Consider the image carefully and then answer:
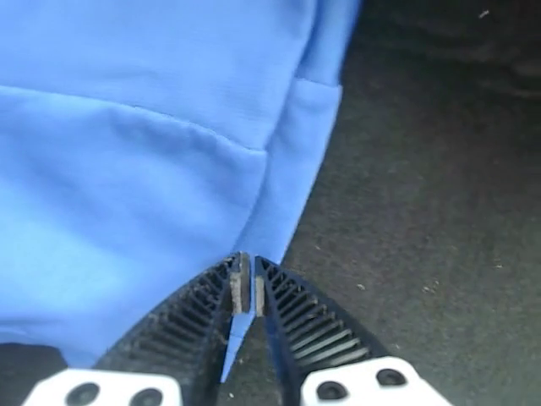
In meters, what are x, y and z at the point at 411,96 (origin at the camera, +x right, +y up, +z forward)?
(0.050, 0.035, 0.132)

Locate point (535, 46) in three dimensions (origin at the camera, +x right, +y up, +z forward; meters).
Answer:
(0.092, 0.051, 0.130)

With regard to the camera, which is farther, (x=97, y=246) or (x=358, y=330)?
(x=97, y=246)

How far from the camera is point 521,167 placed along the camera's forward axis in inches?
5.53

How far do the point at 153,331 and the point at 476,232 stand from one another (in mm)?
121

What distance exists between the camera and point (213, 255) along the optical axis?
13.1cm

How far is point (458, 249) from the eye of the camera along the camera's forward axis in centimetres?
14.8

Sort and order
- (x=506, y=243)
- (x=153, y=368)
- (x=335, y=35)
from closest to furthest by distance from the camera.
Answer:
1. (x=153, y=368)
2. (x=335, y=35)
3. (x=506, y=243)

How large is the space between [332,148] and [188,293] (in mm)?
69

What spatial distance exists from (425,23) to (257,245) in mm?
92

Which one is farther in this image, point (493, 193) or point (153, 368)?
point (493, 193)

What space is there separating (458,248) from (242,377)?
100 millimetres

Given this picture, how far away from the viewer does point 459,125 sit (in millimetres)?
135

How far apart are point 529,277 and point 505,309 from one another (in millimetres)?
16

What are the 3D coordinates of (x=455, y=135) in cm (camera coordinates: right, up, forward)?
(6.7, 2.2, 13.6)

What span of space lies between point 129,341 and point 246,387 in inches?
3.43

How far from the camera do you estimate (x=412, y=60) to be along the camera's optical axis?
0.423ft

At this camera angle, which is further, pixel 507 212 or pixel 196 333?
pixel 507 212

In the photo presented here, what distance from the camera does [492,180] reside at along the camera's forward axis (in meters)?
0.141

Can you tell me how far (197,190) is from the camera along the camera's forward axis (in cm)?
12.7

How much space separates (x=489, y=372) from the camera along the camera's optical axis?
163mm

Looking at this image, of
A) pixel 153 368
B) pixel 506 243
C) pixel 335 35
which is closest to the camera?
pixel 153 368

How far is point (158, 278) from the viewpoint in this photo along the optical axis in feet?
0.435
